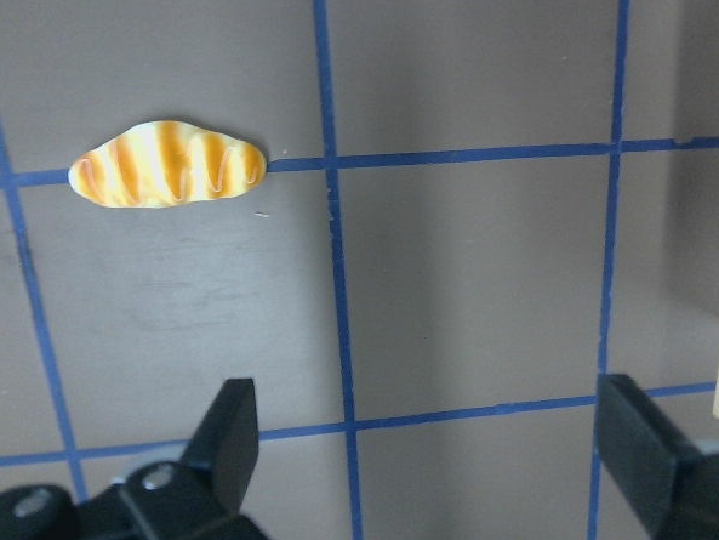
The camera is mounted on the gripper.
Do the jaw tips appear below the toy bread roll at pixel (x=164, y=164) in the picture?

Yes.

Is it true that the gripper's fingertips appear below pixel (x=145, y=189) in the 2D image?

Yes.

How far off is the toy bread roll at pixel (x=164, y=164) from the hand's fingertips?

It's 13.0in.

